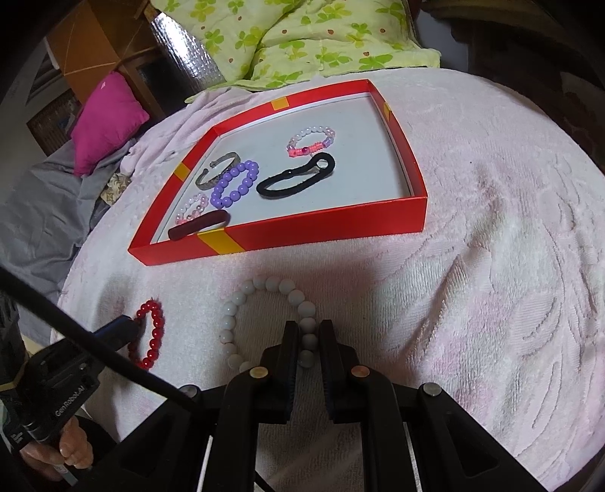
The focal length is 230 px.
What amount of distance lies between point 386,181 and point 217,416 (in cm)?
17.6

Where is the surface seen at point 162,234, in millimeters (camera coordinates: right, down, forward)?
(-161, -36, 222)

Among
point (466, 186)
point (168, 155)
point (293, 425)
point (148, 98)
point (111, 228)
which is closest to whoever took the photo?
point (293, 425)

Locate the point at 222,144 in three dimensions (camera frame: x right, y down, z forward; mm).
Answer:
(-130, -190, 308)

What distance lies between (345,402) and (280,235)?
4.28 inches

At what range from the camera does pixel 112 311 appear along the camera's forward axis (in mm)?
203

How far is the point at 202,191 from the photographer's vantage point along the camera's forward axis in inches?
9.57

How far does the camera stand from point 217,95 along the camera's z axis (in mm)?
463

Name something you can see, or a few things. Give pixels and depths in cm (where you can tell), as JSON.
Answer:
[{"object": "white bead bracelet", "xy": [265, 318]}, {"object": "round table", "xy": [492, 246], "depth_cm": 10.6}]

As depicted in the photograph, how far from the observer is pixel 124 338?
0.143m

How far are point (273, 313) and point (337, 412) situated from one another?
82mm

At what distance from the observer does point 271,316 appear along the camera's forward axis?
13.6 centimetres

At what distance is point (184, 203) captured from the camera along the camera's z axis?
0.240m

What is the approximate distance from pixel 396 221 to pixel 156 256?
8.10 inches

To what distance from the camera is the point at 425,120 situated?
0.678ft

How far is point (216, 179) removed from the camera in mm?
229

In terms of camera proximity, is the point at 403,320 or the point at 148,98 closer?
the point at 403,320

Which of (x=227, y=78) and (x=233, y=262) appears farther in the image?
(x=227, y=78)
